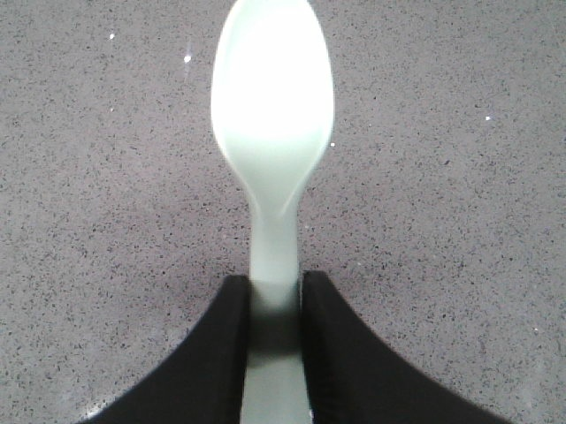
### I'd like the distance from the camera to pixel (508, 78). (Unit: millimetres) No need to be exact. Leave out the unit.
441

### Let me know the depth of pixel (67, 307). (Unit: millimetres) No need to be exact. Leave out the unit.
350

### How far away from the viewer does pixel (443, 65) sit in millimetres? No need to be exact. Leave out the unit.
440

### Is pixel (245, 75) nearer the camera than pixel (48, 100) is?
Yep

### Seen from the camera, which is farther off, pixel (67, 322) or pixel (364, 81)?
pixel (364, 81)

